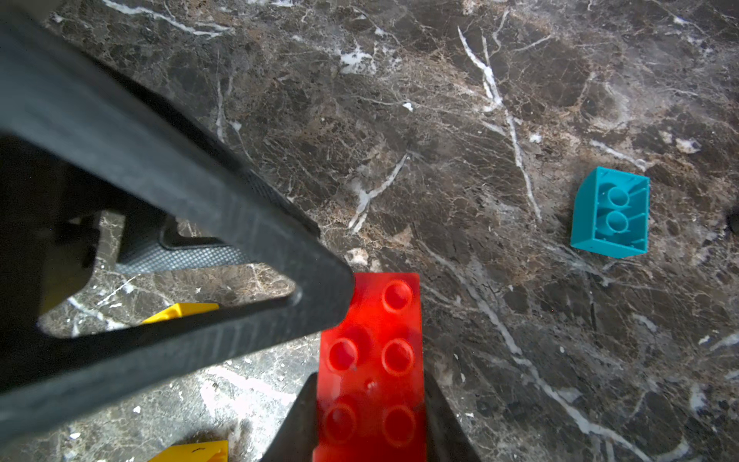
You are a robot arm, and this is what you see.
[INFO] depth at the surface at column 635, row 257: 178 mm
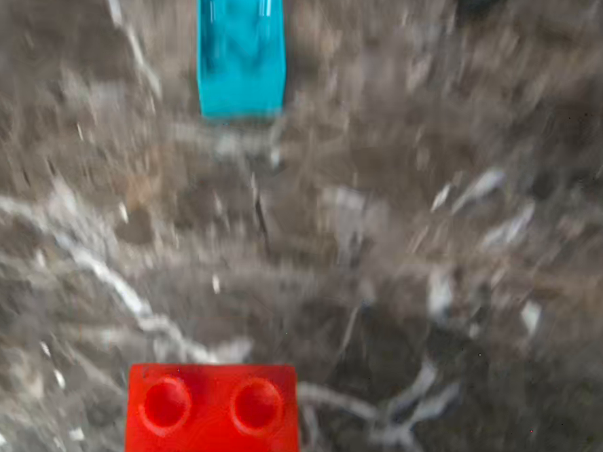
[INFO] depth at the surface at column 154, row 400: 76 mm
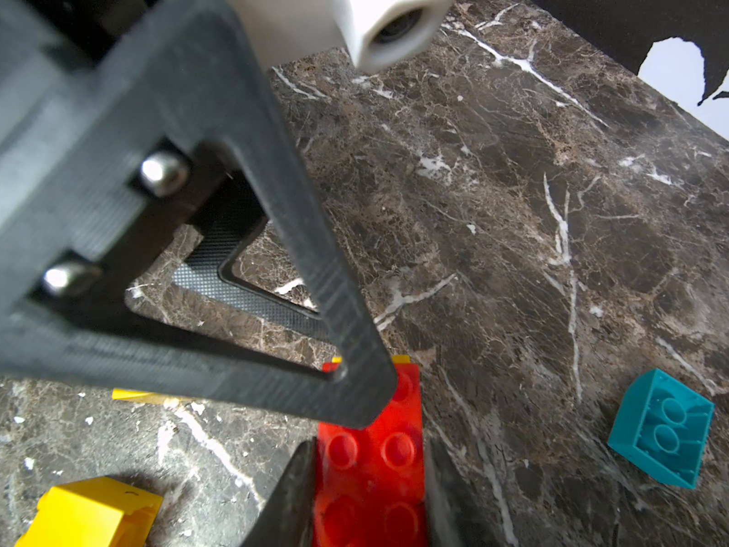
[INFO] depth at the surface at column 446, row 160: 266 mm
